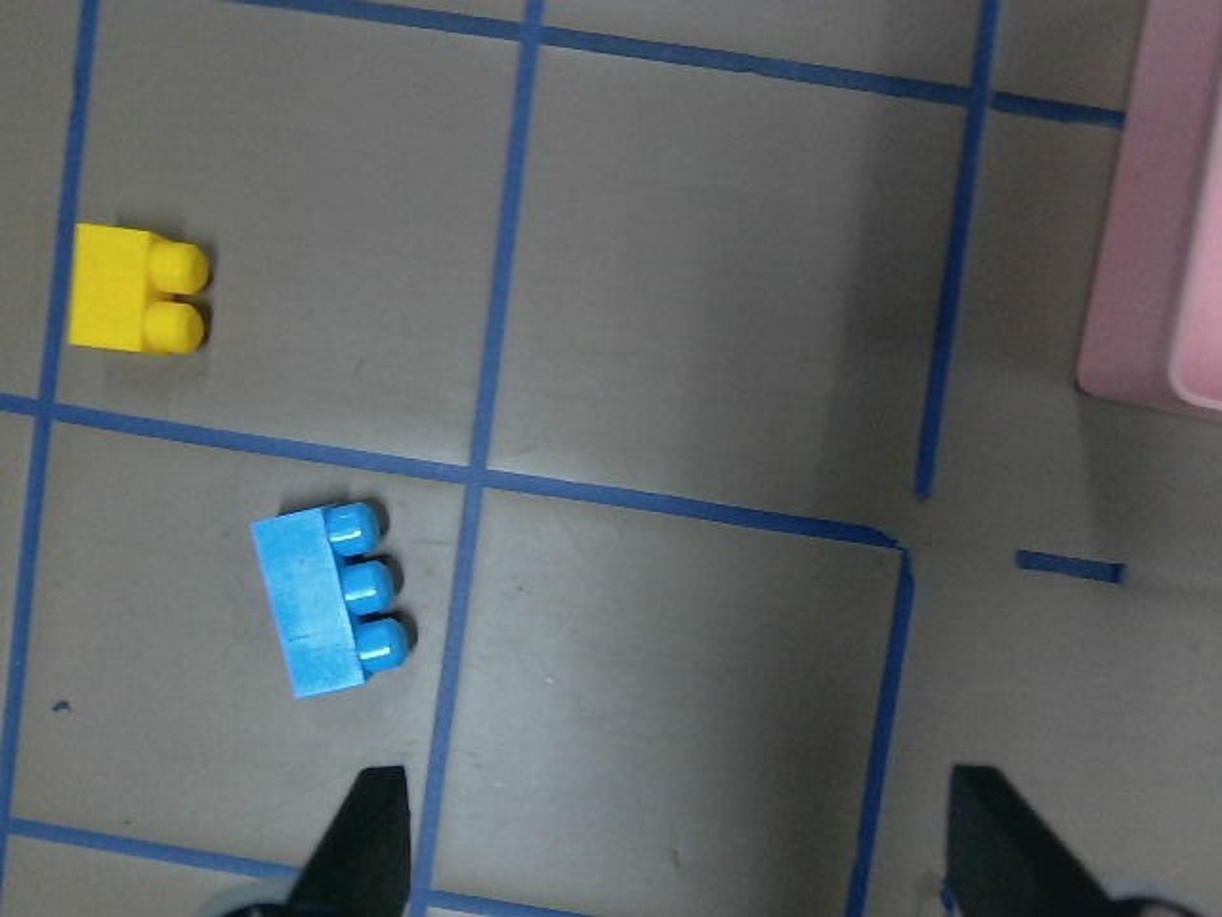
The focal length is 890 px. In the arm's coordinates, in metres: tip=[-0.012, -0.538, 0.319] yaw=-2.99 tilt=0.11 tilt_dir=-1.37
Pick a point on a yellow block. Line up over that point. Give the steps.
Yellow block: at (128, 272)
Going straight down, the gripper lands at: (647, 566)
Error right in the picture ≈ -0.265 m
Error up in the picture ≈ 0.160 m
Picture right, in the arm's axes = (cos(yaw), sin(yaw)) = (cos(-2.99), sin(-2.99)) = (-0.989, -0.151)
Picture up, in the arm's axes = (-sin(yaw), cos(yaw)) = (0.151, -0.989)
Move = error right * picture right + error up * picture up = -0.265 * (-0.989, -0.151) + 0.160 * (0.151, -0.989) = (0.286, -0.118) m
Goal = tip + move = (-0.012, -0.538) + (0.286, -0.118) = (0.274, -0.656) m
Length of the move = sqrt(0.286^2 + (-0.118)^2) = 0.309 m
Lined up already (within 0.02 m)? 0.309 >= 0.02, so no
